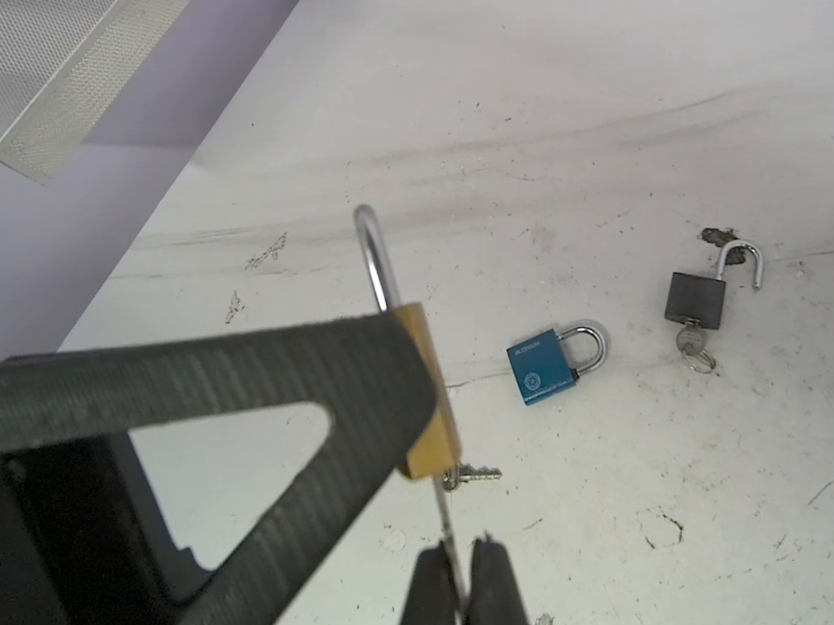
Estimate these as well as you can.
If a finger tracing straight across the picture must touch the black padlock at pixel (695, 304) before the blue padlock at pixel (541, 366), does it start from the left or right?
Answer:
right
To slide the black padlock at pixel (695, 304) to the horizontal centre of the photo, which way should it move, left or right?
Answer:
left
